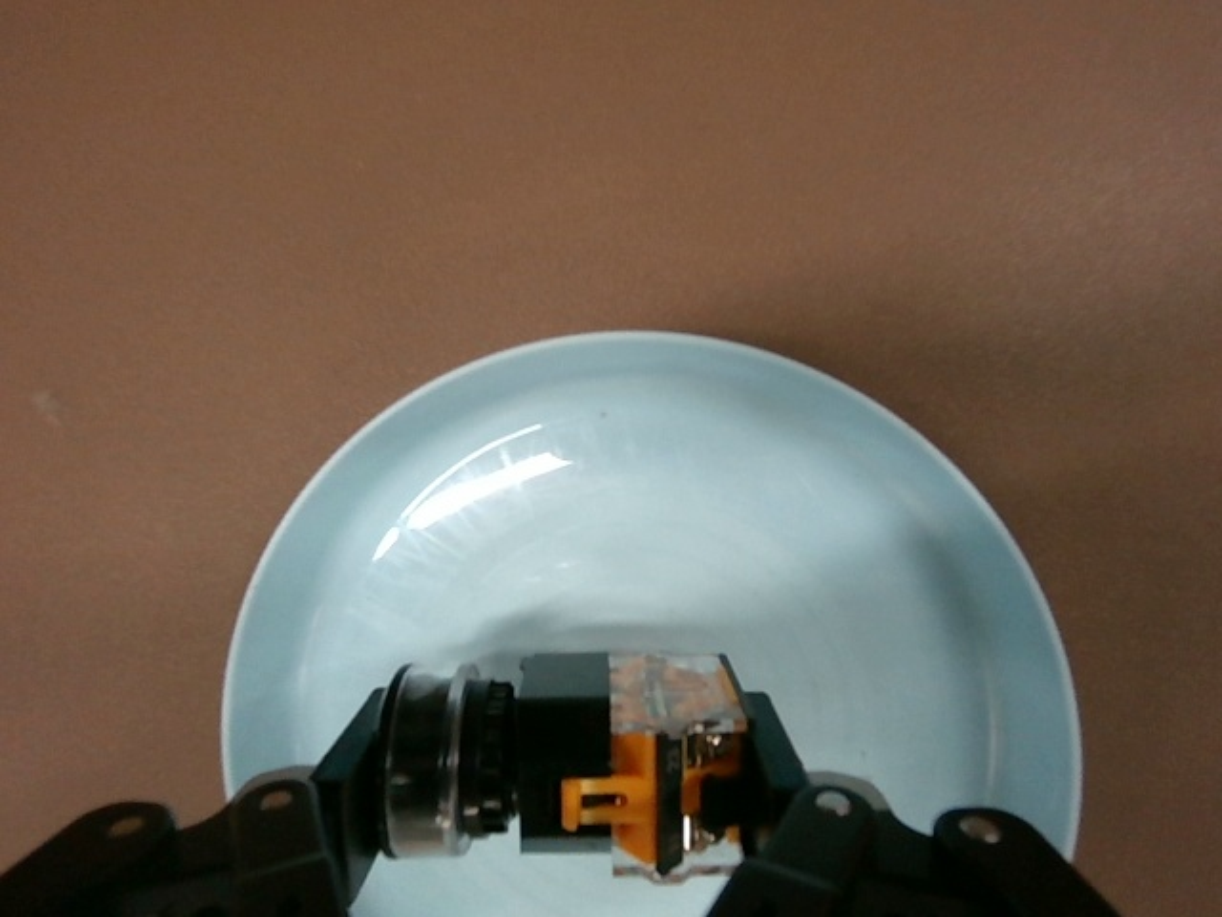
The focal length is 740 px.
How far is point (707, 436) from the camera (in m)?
0.17
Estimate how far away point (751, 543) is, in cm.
16.9
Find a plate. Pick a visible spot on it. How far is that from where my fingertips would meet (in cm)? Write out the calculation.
Where the fingertips would meet: pixel (570, 746), depth ≈ 16.4 cm
Plate: pixel (587, 491), depth ≈ 17.3 cm
Forward = object depth - fingertip depth = 17.3 - 16.4 = 0.9 cm
Right of the fingertips ≈ 0.3 cm
Down from the fingertips ≈ -5.6 cm
Total distance = √(forward² + right² + down²) = √(0.9² + 0.3² + (-5.6)²) = 5.7 cm
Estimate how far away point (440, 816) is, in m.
0.13
